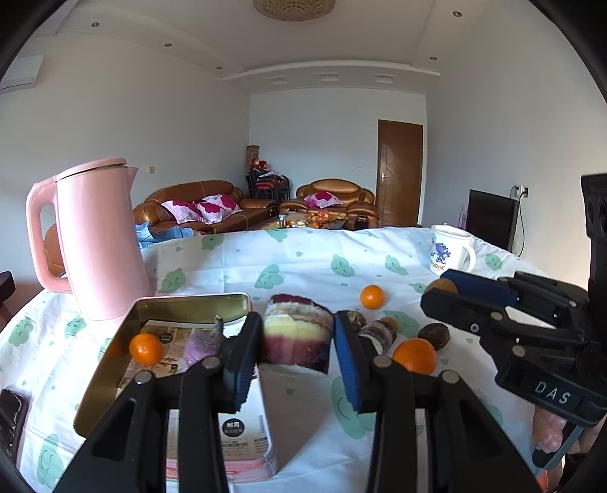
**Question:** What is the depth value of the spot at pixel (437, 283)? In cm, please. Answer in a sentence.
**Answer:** The z-distance from the camera to the spot at pixel (437, 283) is 12.8 cm.

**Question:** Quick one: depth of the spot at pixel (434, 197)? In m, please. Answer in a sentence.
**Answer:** The range from the camera to the spot at pixel (434, 197) is 3.385 m.

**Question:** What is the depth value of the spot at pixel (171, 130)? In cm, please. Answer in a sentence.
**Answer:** In this image, the depth of the spot at pixel (171, 130) is roughly 245.1 cm.

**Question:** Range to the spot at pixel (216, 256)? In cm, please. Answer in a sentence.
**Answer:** Looking through the camera, the spot at pixel (216, 256) is about 41.7 cm away.

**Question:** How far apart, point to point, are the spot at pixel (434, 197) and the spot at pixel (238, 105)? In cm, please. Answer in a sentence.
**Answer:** The vector from the spot at pixel (434, 197) to the spot at pixel (238, 105) has a length of 404.8 cm.

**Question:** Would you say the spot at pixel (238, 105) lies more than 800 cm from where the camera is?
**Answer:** No

